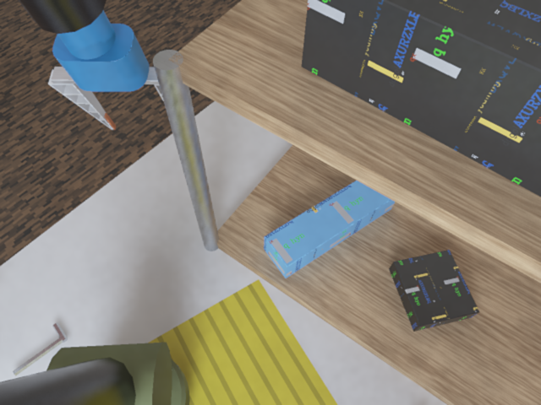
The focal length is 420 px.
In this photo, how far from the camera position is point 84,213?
589 millimetres

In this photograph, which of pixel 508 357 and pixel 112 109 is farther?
pixel 112 109

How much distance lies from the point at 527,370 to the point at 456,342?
0.079 m

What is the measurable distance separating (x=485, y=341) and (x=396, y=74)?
38.1 centimetres

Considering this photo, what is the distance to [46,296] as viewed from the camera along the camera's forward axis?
20.77 inches

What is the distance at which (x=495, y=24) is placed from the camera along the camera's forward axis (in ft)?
0.708

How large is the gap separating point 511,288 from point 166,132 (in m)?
1.408

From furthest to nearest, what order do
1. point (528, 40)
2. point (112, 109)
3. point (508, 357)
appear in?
1. point (112, 109)
2. point (508, 357)
3. point (528, 40)

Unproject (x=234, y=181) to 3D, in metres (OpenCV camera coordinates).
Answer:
(-0.053, -0.030, 0.620)

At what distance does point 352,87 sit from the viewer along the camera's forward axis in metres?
0.283

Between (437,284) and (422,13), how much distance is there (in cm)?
36.3

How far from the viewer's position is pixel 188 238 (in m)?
0.572

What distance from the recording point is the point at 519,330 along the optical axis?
50.0 centimetres

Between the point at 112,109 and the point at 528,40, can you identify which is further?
the point at 112,109

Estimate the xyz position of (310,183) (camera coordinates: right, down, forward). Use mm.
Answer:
(57, -27, 601)

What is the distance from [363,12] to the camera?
23.8 centimetres

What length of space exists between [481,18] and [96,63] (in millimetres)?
325

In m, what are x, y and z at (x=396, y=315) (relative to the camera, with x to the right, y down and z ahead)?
(0.151, 0.135, 0.507)

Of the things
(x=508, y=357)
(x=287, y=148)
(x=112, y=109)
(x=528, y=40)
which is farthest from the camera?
(x=112, y=109)

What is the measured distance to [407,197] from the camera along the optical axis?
0.833ft

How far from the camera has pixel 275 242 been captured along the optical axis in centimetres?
51.0

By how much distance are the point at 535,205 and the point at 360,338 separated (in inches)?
11.66

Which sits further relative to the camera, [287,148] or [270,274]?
[287,148]
